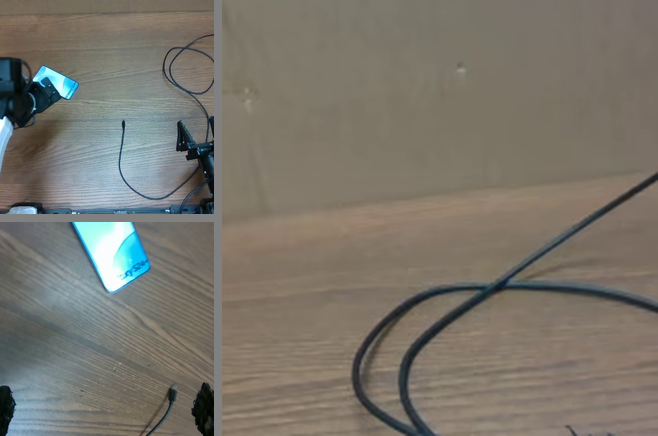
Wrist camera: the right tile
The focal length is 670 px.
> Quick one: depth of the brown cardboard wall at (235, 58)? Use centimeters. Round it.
58 cm
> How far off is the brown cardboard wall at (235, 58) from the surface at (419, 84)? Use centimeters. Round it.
17 cm
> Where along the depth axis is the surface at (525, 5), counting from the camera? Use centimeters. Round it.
58 cm
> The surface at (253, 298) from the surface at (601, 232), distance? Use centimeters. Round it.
27 cm
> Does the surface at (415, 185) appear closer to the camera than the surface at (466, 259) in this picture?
nope
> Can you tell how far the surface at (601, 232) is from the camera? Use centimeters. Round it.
55 cm
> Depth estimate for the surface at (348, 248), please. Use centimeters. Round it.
56 cm
